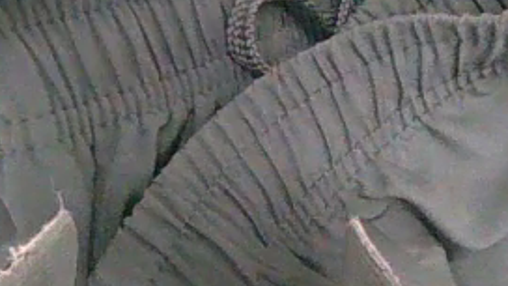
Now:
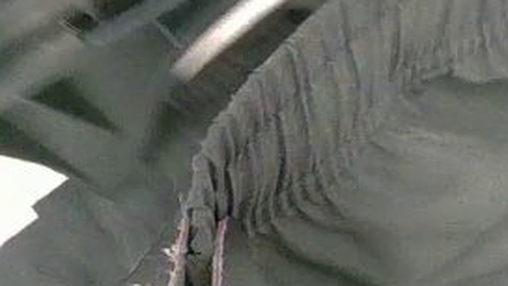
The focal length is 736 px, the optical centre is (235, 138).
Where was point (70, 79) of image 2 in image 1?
moved
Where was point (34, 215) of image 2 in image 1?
out of view
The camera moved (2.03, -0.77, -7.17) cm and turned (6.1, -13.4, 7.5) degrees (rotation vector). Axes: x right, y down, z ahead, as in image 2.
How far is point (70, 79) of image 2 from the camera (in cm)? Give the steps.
In image 1: it moved, so can't triangulate
Estimated depth ~ 19.2 cm
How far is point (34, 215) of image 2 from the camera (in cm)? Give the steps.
In image 1: out of view, so can't triangulate
Estimated depth ~ 26.5 cm
